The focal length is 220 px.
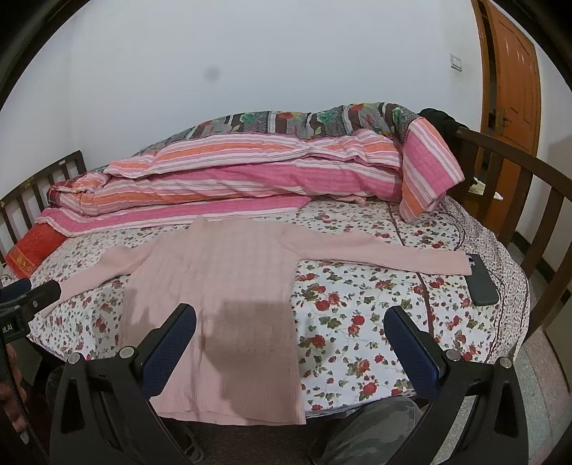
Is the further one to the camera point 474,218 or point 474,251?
point 474,218

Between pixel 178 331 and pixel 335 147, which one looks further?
pixel 335 147

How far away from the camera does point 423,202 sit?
0.492 m

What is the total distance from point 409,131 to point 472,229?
34.2cm

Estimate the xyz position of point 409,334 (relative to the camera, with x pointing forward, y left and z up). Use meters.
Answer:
(0.078, -0.050, -0.039)

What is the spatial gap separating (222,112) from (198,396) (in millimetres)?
885

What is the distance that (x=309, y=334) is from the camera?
1.007ft

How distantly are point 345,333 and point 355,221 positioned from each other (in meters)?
0.337

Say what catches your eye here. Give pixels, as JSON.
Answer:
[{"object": "phone", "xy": [481, 278]}]

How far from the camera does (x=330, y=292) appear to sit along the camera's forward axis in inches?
14.01

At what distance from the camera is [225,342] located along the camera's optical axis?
0.968ft

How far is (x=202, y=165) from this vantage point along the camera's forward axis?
606 mm

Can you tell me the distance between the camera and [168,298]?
1.159ft

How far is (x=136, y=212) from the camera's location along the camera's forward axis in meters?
0.663

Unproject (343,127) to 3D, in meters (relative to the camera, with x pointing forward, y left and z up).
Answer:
(0.662, -0.179, 0.393)

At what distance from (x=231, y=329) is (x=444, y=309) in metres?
0.364

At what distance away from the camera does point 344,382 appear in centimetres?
26.0

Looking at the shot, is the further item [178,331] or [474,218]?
[474,218]
